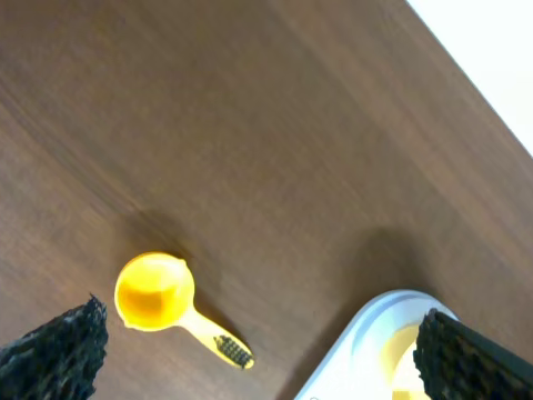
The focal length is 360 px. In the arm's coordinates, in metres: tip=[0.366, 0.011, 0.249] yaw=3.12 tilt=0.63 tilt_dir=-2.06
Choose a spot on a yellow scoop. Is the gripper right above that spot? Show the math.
Yellow scoop: at (154, 288)
Going straight down, the gripper lands at: (184, 262)
Offset right in the picture ≈ -0.024 m
Offset up in the picture ≈ -0.025 m
Picture right, in the arm's axes = (cos(yaw), sin(yaw)) = (cos(3.12), sin(3.12)) = (-1.000, 0.022)
Picture up, in the arm's axes = (-sin(yaw), cos(yaw)) = (-0.022, -1.000)
Move = offset right · picture right + offset up · picture up = -0.024 · (-1.000, 0.022) + (-0.025) · (-0.022, -1.000) = (0.025, 0.024) m
Goal = tip + move = (0.366, 0.011) + (0.025, 0.024) = (0.391, 0.035) m
Distance to move = √(0.025² + 0.024²) = 0.035 m
Lined up (within 0.02 m)? 0.035 ≥ 0.02, so no
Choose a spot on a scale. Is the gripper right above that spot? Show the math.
Scale: at (358, 366)
Going straight down, the gripper lands at: (184, 262)
Offset right in the picture ≈ 0.168 m
Offset up in the picture ≈ -0.103 m
Picture right, in the arm's axes = (cos(yaw), sin(yaw)) = (cos(3.12), sin(3.12)) = (-1.000, 0.022)
Picture up, in the arm's axes = (-sin(yaw), cos(yaw)) = (-0.022, -1.000)
Move = offset right · picture right + offset up · picture up = 0.168 · (-1.000, 0.022) + (-0.103) · (-0.022, -1.000) = (-0.166, 0.107) m
Goal = tip + move = (0.366, 0.011) + (-0.166, 0.107) = (0.200, 0.118) m
Distance to move = √((-0.166)² + 0.107²) = 0.197 m
Lined up (within 0.02 m)? 0.197 ≥ 0.02, so no
